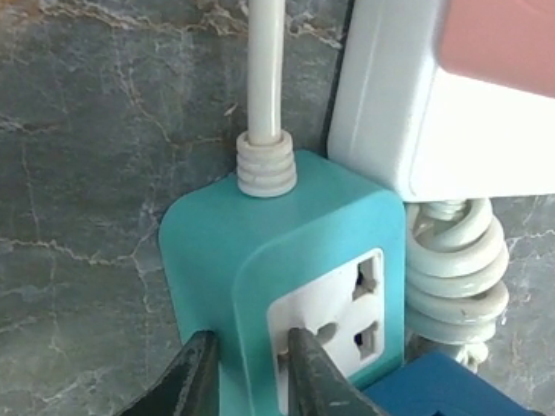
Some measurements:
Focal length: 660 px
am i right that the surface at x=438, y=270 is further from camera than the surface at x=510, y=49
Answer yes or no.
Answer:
yes
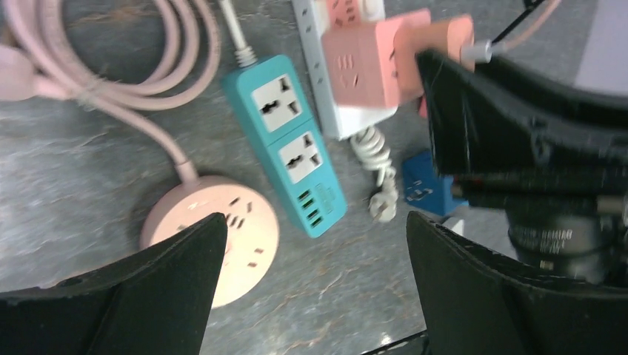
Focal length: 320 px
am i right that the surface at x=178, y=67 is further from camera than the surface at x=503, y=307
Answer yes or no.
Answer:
yes
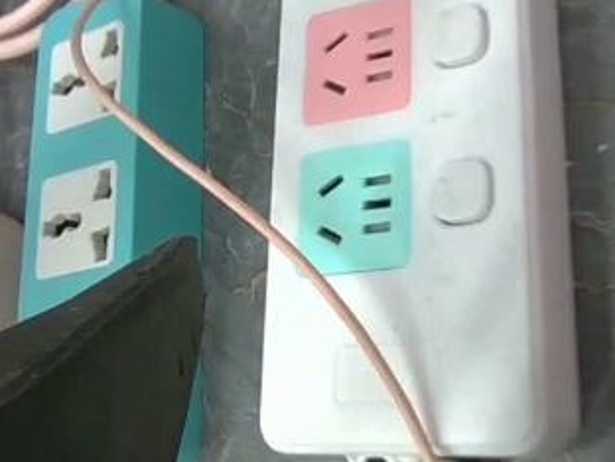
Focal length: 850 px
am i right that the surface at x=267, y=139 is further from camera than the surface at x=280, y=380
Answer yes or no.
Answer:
yes
